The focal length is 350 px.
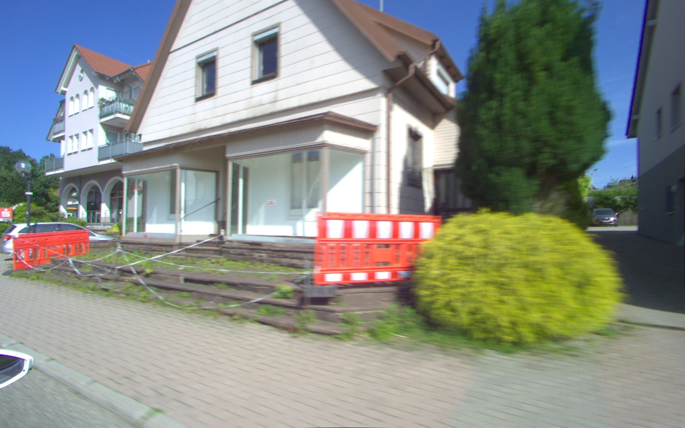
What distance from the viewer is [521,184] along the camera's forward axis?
5.55 m

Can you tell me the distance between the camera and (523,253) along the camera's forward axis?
13.2ft

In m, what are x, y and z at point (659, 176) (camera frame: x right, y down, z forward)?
(12.78, -1.71, 14.16)

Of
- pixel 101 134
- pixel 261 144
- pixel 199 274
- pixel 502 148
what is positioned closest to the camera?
pixel 502 148

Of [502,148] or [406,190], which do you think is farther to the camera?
[406,190]

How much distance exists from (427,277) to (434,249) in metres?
0.38

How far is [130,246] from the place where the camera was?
1079 centimetres

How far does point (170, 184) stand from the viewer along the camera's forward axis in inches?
462

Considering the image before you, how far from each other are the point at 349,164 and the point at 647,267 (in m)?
7.88

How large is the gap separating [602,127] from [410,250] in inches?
155

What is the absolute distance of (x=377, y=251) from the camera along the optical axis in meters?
7.39

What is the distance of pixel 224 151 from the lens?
10.4m

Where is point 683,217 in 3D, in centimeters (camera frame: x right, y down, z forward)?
(1128, -9, 1161)

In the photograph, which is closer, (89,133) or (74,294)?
(74,294)

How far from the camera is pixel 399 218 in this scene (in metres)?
8.16

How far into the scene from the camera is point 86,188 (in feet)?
95.2

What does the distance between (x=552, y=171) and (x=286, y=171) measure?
5.84 meters

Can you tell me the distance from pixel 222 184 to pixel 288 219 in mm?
2796

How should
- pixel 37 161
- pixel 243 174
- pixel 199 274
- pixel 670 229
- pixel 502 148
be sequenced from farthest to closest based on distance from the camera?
pixel 37 161 > pixel 670 229 > pixel 243 174 > pixel 199 274 > pixel 502 148

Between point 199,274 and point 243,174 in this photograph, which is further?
point 243,174

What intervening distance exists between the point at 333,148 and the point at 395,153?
1.68 m

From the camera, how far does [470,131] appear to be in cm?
628

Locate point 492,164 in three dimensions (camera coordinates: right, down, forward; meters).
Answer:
(2.51, -0.90, 5.86)
